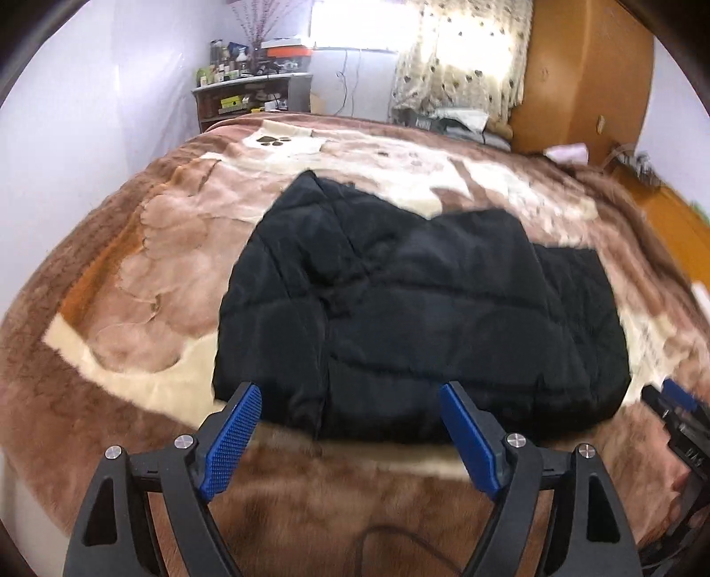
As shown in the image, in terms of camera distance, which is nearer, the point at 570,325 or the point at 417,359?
the point at 417,359

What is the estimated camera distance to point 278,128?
826mm

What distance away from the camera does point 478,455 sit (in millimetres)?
74

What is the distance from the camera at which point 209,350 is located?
1.003ft

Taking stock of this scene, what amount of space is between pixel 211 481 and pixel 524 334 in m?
0.26

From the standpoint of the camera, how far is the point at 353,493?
215mm

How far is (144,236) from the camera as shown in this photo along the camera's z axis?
1.307ft

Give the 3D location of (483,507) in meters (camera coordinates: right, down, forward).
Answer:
(0.131, 0.198, 0.201)

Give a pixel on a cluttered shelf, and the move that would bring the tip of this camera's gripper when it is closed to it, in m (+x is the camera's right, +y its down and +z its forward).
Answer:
[248, 96], offset (-0.707, -1.479, 1.186)

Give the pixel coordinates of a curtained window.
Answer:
(461, 57)

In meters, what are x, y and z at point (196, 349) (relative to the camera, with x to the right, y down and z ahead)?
(-0.198, 0.048, 0.304)

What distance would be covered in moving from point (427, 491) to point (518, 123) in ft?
6.77

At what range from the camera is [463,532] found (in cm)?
18.8

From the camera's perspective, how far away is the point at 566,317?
10.64 inches

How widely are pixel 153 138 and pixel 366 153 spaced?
4.315 feet

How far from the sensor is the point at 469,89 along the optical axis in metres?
1.35

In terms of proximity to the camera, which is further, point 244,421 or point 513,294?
point 513,294

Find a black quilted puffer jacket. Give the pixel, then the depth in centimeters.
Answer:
(422, 319), 23.4 centimeters

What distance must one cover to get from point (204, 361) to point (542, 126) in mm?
1834

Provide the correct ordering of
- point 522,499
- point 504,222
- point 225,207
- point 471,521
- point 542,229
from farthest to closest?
point 542,229, point 225,207, point 504,222, point 471,521, point 522,499
